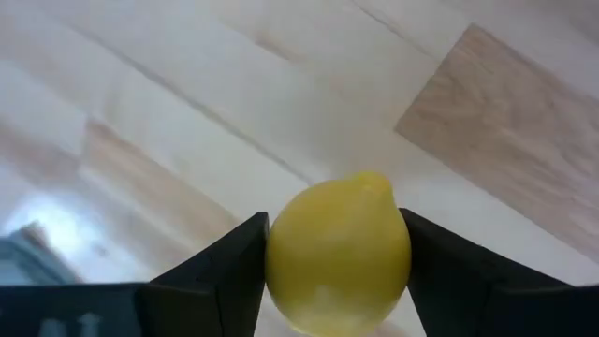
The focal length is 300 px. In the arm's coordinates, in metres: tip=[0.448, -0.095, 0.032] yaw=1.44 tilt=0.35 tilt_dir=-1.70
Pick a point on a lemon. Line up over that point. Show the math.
Lemon: pixel (337, 253)
Spot straight below the gripper: (330, 224)
Offset right in the image ≈ 0.009 m
Offset up in the image ≈ 0.009 m (as if seen from straight overhead; perspective puts the point's pixel below the landing spot)
Image right, in the arm's axes = (cos(yaw), sin(yaw)) = (cos(1.44), sin(1.44)) = (0.130, 0.991)
Image up, in the arm's axes = (-sin(yaw), cos(yaw)) = (-0.991, 0.130)
Move = offset right × image right + offset up × image up = 0.009 × (0.130, 0.991) + 0.009 × (-0.991, 0.130) = (-0.008, 0.010) m
Goal = tip + move = (0.448, -0.095) + (-0.008, 0.010) = (0.440, -0.085) m
Distance to move = √((-0.008)² + 0.010²) = 0.013 m
Lined up already (within 0.02 m)? 0.013 < 0.02, so yes
